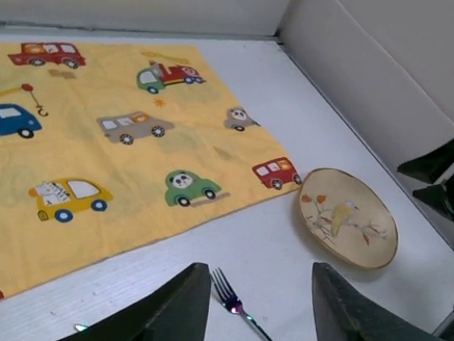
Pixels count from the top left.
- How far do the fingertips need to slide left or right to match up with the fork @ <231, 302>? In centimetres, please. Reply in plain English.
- The left/right displacement of the fork @ <231, 302> relative to the tool tip is 4.6 centimeters left.
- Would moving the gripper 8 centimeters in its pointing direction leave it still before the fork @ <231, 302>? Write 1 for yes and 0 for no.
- 1
